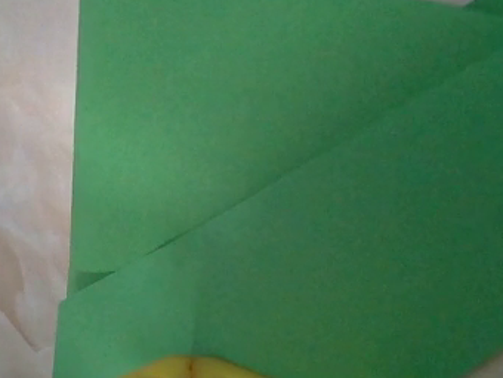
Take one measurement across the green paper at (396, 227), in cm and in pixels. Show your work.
Physical size ≈ 2.7 cm
Opposite edges: (346, 141), (476, 365)
Size in pixels = √((476 − 346)² + (365 − 141)²) = 259 px
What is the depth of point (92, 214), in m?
0.103
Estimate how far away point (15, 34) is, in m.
0.112
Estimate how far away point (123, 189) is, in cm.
9.5
